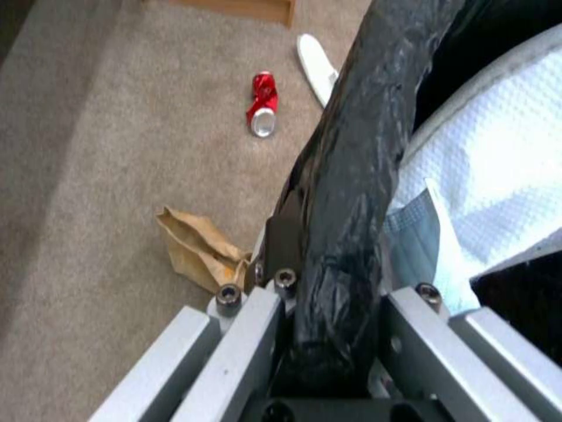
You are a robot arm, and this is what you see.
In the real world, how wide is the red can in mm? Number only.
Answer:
55
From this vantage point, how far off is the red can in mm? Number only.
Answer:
591
